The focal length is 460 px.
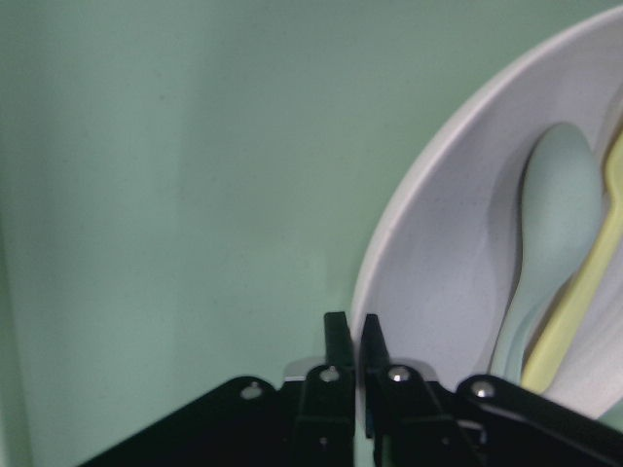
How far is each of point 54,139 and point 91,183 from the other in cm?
1.6

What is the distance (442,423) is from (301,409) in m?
0.029

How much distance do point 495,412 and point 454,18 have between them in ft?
0.445

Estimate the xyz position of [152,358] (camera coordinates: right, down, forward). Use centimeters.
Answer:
(-6.1, 4.6, 16.6)

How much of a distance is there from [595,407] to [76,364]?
0.231 meters

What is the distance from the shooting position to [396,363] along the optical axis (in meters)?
0.121

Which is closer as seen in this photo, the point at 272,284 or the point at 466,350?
the point at 272,284

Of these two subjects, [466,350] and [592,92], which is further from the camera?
[466,350]

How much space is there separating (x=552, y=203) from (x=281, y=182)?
10.0cm

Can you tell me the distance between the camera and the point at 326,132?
0.535 ft

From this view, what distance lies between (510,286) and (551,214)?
0.127ft

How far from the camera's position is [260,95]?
0.494 feet

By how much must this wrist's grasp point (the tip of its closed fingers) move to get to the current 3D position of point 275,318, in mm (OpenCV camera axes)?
(-29, -4, 21)

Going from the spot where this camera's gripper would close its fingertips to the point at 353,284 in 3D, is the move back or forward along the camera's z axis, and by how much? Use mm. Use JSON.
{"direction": "forward", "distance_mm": 30}

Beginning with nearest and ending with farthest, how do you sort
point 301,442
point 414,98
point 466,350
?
point 301,442 < point 414,98 < point 466,350

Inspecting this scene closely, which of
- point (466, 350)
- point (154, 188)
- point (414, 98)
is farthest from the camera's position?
point (466, 350)

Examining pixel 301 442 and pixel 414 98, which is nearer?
pixel 301 442

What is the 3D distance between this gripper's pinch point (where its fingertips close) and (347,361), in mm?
36

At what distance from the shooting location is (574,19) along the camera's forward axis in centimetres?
17.3

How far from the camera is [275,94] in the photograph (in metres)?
0.152

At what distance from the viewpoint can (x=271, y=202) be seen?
0.537 ft

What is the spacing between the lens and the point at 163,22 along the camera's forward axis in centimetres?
13.4

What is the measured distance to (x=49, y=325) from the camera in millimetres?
149

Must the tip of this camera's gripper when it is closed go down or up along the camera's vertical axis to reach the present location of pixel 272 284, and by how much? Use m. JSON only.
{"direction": "up", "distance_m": 0.019}

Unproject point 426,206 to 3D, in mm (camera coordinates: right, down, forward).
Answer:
(38, -9, 163)

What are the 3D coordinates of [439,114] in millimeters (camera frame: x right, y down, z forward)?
(47, -46, 177)

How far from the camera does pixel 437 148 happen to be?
15.8 centimetres
